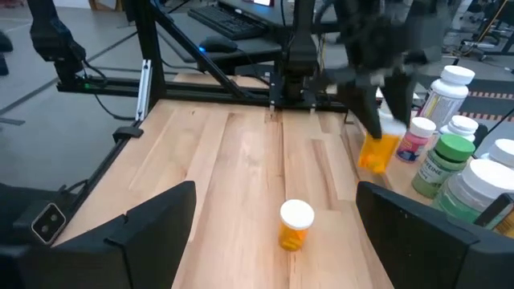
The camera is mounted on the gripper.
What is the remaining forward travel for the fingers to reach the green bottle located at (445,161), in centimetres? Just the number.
25
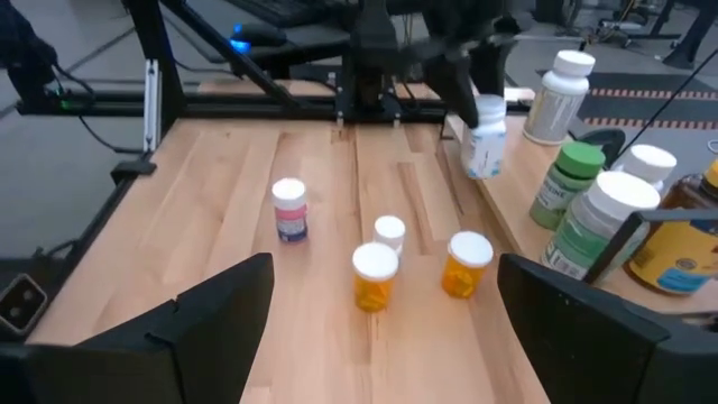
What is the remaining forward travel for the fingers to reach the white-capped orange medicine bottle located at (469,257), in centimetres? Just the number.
23
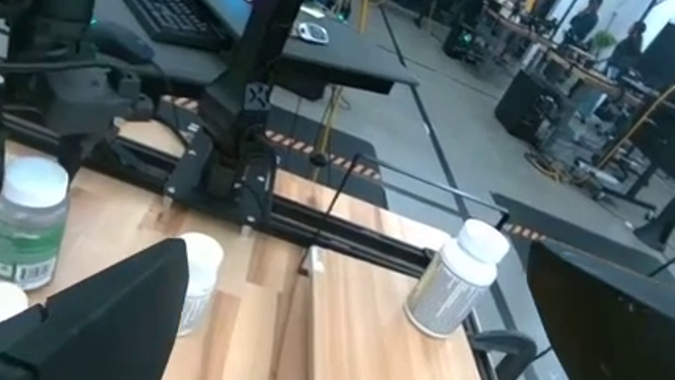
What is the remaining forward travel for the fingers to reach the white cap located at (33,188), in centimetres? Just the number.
29
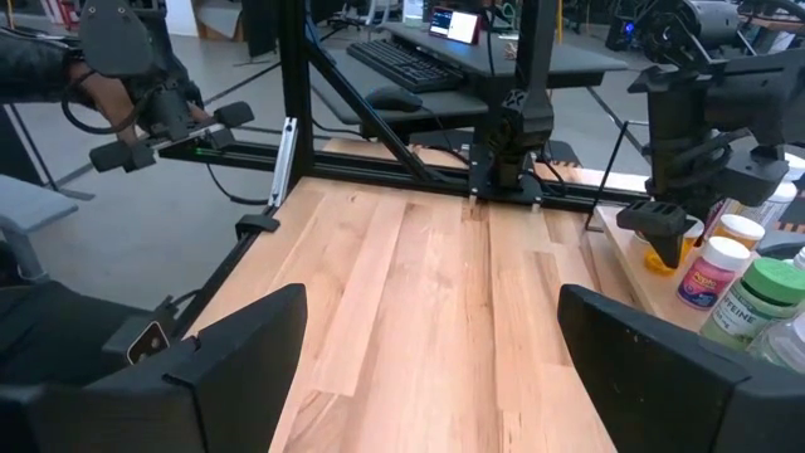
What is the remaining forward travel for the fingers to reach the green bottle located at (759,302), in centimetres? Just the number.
23
